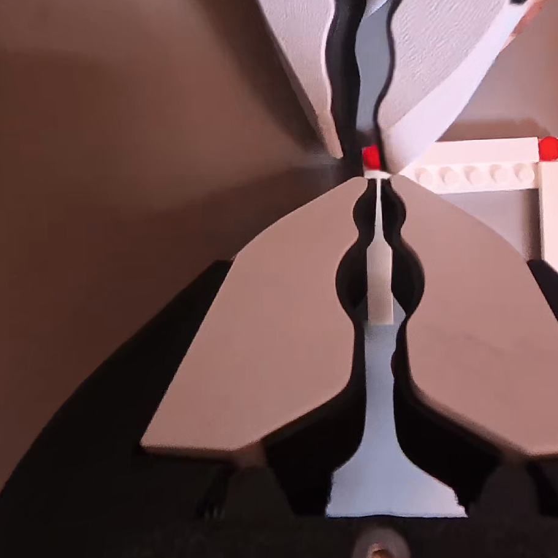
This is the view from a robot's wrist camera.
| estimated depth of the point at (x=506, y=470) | 6.0 cm. |
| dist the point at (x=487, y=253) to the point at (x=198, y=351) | 5.5 cm. |
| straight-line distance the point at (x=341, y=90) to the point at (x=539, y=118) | 7.4 cm. |
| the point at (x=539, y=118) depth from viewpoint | 14.5 cm. |
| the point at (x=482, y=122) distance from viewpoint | 14.8 cm. |
